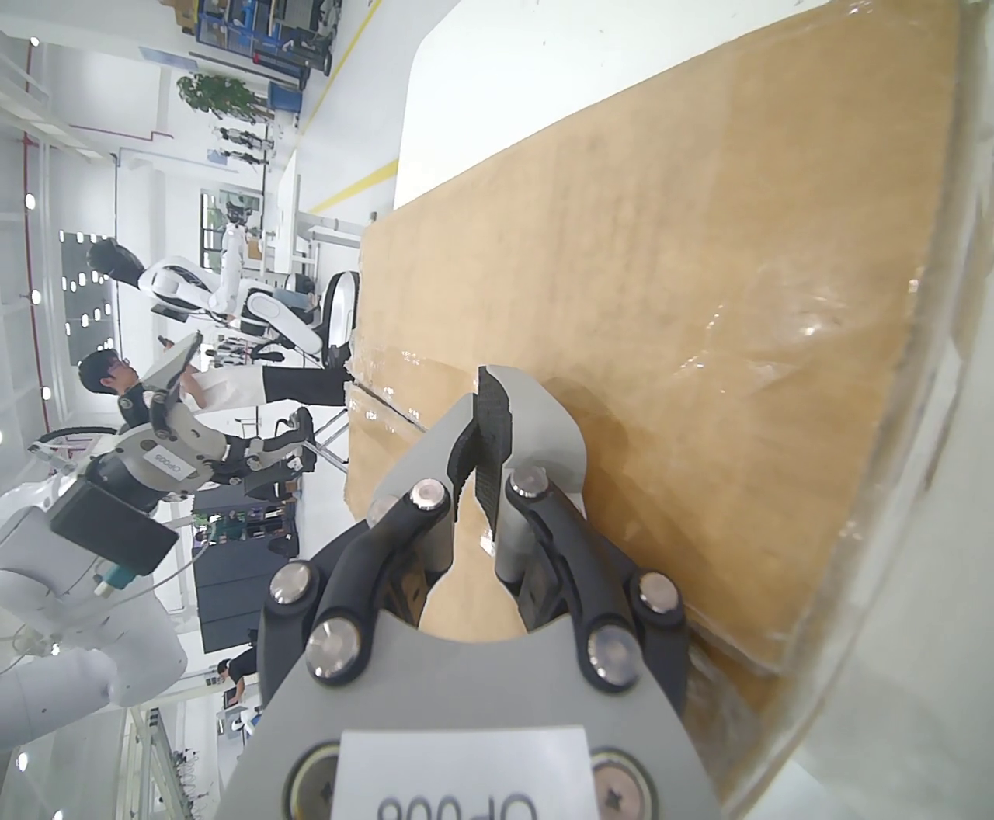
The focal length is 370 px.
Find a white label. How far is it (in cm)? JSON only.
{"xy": [160, 456], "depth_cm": 28.7}
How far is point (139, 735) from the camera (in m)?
4.35
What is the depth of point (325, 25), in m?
3.92
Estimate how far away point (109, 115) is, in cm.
535.7
